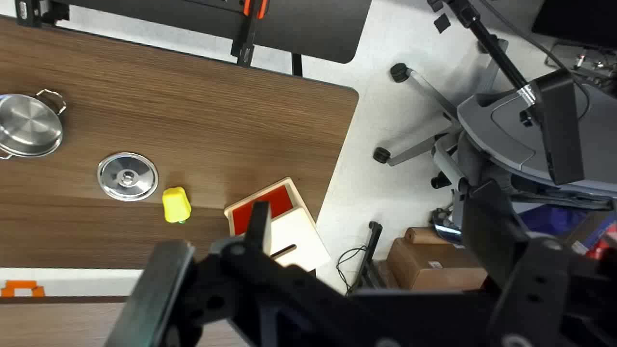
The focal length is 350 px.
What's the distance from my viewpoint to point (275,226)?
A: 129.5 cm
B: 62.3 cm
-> B
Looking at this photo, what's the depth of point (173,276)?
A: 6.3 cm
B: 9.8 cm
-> B
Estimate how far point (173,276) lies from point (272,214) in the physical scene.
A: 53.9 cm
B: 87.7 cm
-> A
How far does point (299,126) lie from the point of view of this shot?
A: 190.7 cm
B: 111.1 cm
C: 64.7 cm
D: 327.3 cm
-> C
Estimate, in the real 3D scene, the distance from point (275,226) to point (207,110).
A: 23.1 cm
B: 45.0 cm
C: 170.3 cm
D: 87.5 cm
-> A
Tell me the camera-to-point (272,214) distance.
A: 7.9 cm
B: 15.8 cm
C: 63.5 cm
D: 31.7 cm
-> C
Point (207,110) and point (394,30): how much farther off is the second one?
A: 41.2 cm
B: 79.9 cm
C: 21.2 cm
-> B
